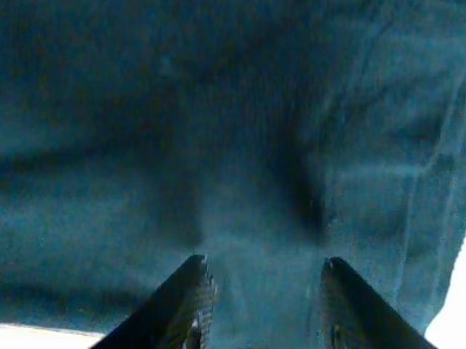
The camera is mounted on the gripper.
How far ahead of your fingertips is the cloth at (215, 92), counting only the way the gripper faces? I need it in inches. 0.9
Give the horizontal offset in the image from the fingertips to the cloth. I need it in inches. left 0.5
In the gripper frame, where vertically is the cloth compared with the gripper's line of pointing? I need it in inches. up 1.6
